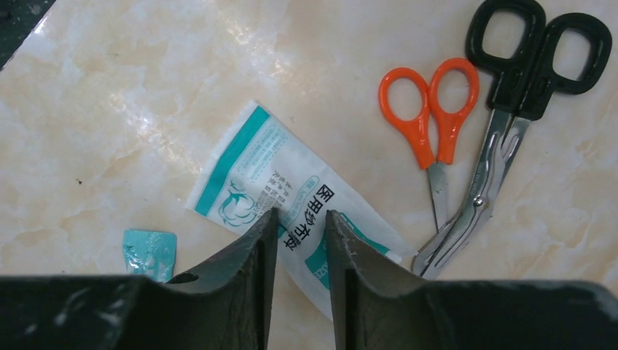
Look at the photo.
Camera distance of the point at [205, 71]? No need to be exact.
around 14 cm
Looking at this photo, what's the depth of the point at [207, 195]? No need to be exact.
around 15 cm
Tell me the distance from the viewpoint to the point at [458, 102]. No need to be exact.
around 14 cm
i need the depth for the point at [39, 251]
No need to be exact.
around 15 cm
Find the real distance, not the image one, between the point at [207, 195] and the point at [205, 71]. No need to be exact.
around 6 cm
What's the camera's distance to the point at [207, 33]? No need to be exact.
around 14 cm
Find out if the point at [468, 200] is farther than 22 cm from the camera
no
